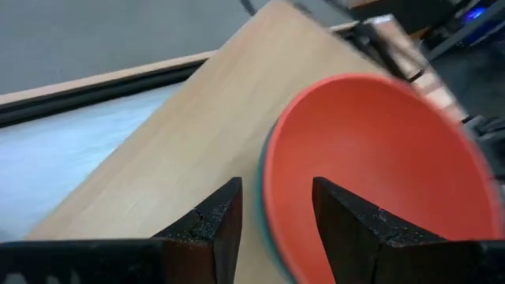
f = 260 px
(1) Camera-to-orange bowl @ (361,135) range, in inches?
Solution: 9.3
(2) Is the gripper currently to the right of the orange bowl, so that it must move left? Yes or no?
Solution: No.
